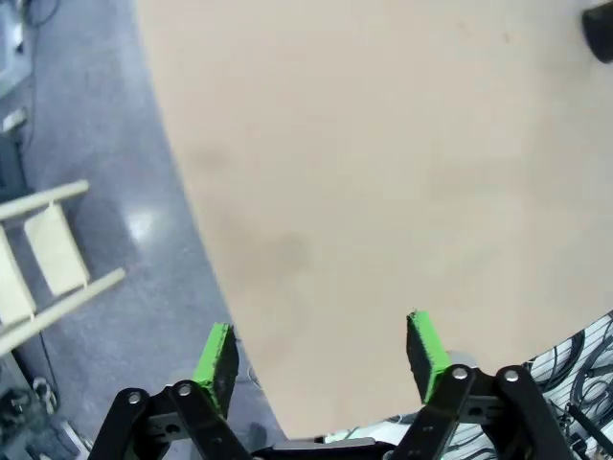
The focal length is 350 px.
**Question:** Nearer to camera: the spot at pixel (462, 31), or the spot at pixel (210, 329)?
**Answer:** The spot at pixel (462, 31).

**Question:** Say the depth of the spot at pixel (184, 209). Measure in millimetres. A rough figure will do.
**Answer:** 1170 millimetres.

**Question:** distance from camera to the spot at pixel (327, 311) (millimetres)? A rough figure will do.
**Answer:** 347 millimetres.

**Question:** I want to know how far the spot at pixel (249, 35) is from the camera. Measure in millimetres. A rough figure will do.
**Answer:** 284 millimetres.

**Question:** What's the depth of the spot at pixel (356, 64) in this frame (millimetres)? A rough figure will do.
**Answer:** 295 millimetres.

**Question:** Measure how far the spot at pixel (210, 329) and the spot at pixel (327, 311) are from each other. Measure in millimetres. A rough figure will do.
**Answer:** 1045 millimetres.

